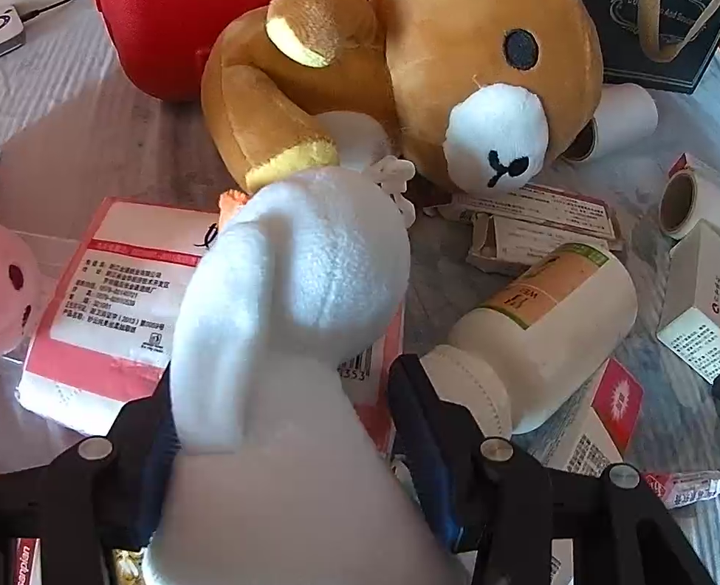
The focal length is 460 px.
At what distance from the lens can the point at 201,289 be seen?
0.290 ft

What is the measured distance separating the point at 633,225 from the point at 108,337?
0.964 ft

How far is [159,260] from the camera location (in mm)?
137

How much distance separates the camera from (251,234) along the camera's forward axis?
91 mm

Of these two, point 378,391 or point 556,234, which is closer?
point 378,391

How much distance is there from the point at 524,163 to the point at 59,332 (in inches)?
6.52

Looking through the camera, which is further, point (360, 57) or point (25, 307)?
point (360, 57)

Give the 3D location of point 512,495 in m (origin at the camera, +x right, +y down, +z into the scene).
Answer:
(0.028, 0.036, 0.072)

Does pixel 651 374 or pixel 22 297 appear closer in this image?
pixel 22 297

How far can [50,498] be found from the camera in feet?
0.190

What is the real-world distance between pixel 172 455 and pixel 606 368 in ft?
0.506

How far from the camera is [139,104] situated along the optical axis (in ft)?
0.788

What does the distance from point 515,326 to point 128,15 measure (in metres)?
0.215

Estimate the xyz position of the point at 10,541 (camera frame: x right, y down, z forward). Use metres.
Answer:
(-0.061, 0.050, 0.056)

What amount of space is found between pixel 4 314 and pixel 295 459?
9.4cm

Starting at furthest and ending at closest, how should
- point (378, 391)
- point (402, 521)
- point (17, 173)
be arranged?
point (17, 173)
point (378, 391)
point (402, 521)

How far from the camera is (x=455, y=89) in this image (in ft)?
0.458

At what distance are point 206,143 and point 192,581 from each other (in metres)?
0.219

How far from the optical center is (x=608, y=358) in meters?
0.161

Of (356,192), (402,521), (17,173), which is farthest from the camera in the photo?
(17,173)

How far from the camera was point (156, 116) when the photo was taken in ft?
0.773

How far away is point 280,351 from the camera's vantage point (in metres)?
0.098

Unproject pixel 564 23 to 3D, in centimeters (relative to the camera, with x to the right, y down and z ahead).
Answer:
(7.9, -9.4, 13.3)
